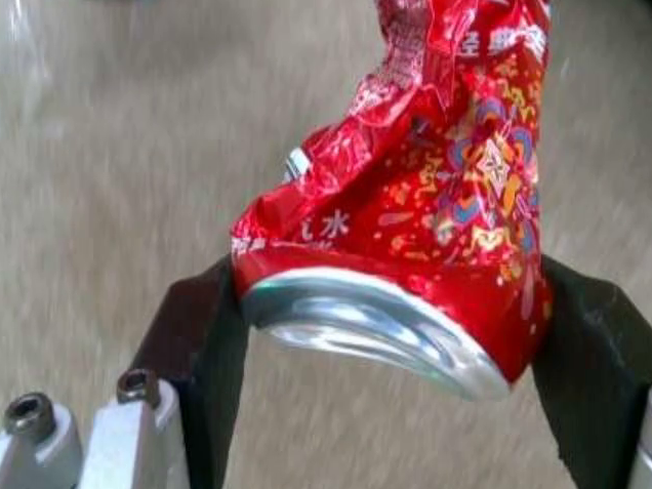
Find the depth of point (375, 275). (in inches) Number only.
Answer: 3.8
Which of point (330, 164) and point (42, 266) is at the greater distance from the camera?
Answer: point (42, 266)
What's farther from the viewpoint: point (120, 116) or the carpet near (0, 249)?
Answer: point (120, 116)
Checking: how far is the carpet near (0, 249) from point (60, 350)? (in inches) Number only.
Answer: 2.9
